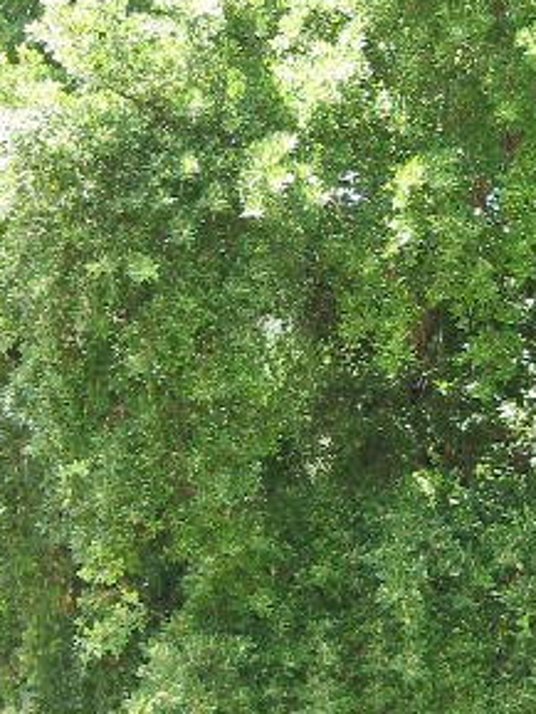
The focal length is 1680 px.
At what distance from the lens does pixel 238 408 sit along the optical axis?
1083 cm

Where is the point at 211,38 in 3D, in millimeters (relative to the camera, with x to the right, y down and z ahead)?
(-366, -2070, 11020)

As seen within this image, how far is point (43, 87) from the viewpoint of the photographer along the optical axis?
406 inches

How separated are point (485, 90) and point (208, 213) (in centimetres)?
205

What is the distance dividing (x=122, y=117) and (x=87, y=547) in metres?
2.69

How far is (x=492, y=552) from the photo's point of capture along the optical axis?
34.7ft

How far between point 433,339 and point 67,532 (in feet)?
11.5

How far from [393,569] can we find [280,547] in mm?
1051

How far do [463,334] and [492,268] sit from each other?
126 centimetres

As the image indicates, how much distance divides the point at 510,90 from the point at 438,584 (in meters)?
3.29

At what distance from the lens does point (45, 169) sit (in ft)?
34.1

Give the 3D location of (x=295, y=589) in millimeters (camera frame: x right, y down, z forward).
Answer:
(181, 1541, 11121)

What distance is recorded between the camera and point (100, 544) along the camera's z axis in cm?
1049

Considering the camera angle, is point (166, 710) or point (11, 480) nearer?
point (166, 710)

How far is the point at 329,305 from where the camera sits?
12.0m

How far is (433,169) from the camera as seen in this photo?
34.8 feet

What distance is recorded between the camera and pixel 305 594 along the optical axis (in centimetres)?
1109

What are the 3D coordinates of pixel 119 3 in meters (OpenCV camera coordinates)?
(-0.93, -2.23, 10.75)

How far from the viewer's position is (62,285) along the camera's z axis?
34.7 feet
